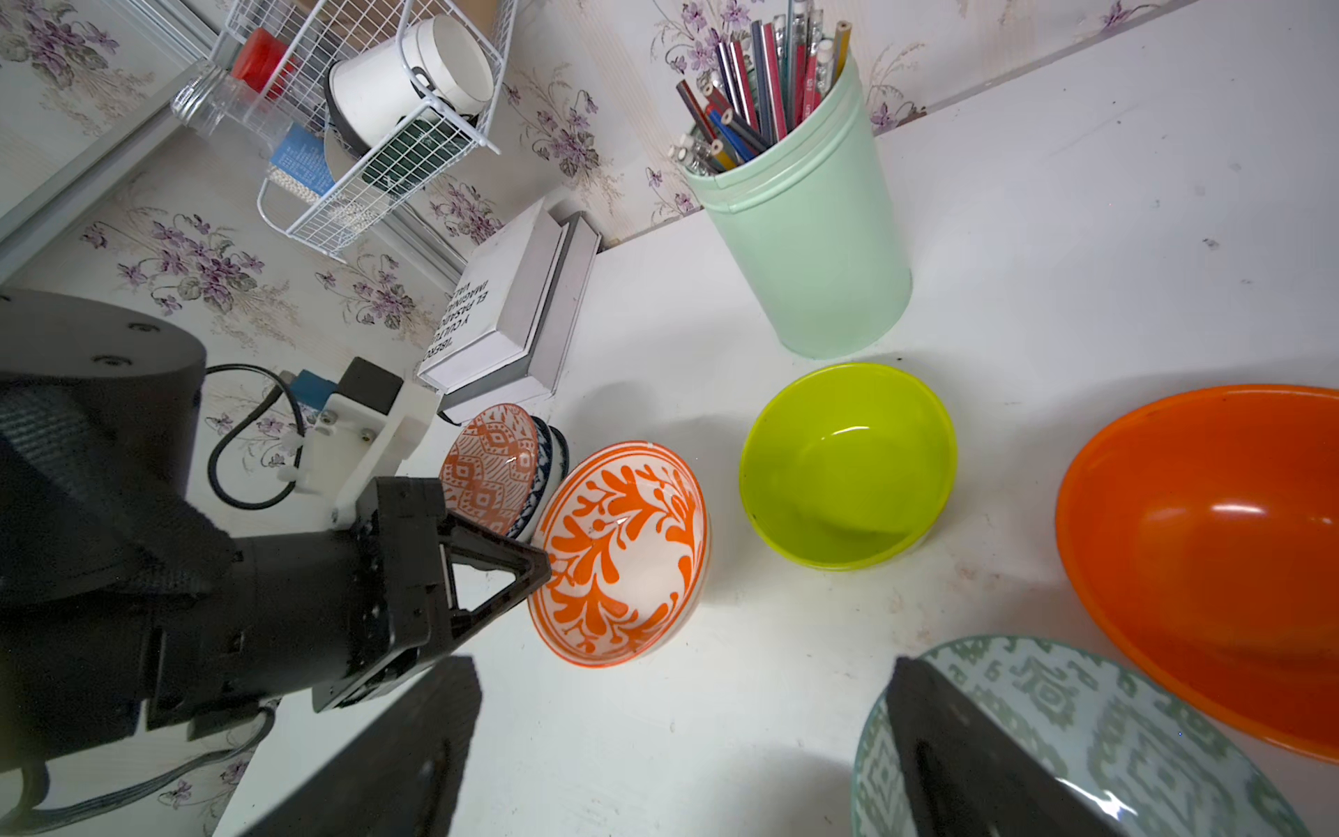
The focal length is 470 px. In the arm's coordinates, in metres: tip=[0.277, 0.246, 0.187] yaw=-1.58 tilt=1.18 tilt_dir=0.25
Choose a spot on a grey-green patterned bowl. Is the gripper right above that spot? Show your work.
Grey-green patterned bowl: pixel (1123, 742)
Where the gripper would land: (852, 737)
Gap right in the picture ≈ 0.085 m
Gap up in the picture ≈ -0.002 m
Picture right, in the arm's axes = (cos(yaw), sin(yaw)) = (cos(-1.58), sin(-1.58)) = (-0.009, -1.000)
Picture up, in the arm's axes = (-sin(yaw), cos(yaw)) = (1.000, -0.009)
Move = gap right × picture right + gap up × picture up = 0.085 × (-0.009, -1.000) + (-0.002) × (1.000, -0.009) = (-0.003, -0.085) m
Target = tip + move = (0.277, 0.246) + (-0.003, -0.085) = (0.274, 0.161) m
Distance to move = √((-0.003)² + (-0.085)²) = 0.085 m
Lined up (within 0.02 m)? 0.085 ≥ 0.02, so no
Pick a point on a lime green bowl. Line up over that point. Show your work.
Lime green bowl: pixel (848, 463)
Where the gripper would land: (852, 737)
Gap right in the picture ≈ 0.015 m
Gap up in the picture ≈ 0.134 m
Picture right, in the arm's axes = (cos(yaw), sin(yaw)) = (cos(-1.58), sin(-1.58)) = (-0.009, -1.000)
Picture up, in the arm's axes = (-sin(yaw), cos(yaw)) = (1.000, -0.009)
Move = gap right × picture right + gap up × picture up = 0.015 × (-0.009, -1.000) + 0.134 × (1.000, -0.009) = (0.134, -0.016) m
Target = tip + move = (0.277, 0.246) + (0.134, -0.016) = (0.411, 0.230) m
Distance to move = √(0.134² + (-0.016)²) = 0.135 m
Lined up before the move (within 0.02 m)? 0.135 ≥ 0.02, so no
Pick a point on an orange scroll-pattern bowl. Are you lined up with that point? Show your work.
Orange scroll-pattern bowl: pixel (625, 530)
Where the gripper would land: (852, 737)
Gap right in the picture ≈ -0.118 m
Gap up in the picture ≈ 0.108 m
Picture right, in the arm's axes = (cos(yaw), sin(yaw)) = (cos(-1.58), sin(-1.58)) = (-0.009, -1.000)
Picture up, in the arm's axes = (-sin(yaw), cos(yaw)) = (1.000, -0.009)
Move = gap right × picture right + gap up × picture up = -0.118 × (-0.009, -1.000) + 0.108 × (1.000, -0.009) = (0.109, 0.117) m
Target = tip + move = (0.277, 0.246) + (0.109, 0.117) = (0.386, 0.363) m
Distance to move = √(0.109² + 0.117²) = 0.160 m
Lined up (within 0.02 m)? 0.160 ≥ 0.02, so no
